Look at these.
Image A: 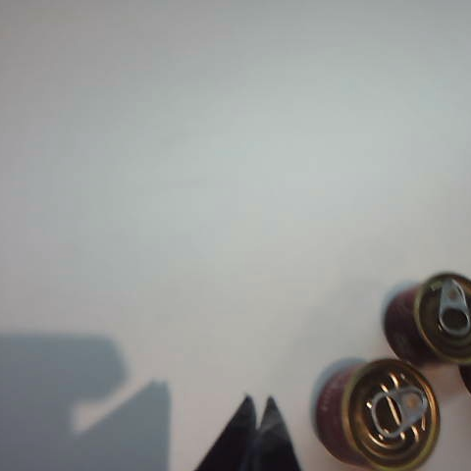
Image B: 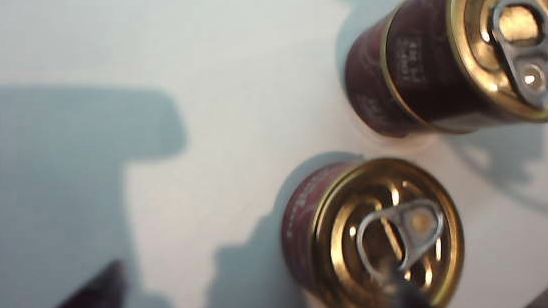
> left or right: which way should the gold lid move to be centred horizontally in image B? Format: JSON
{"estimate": "left"}
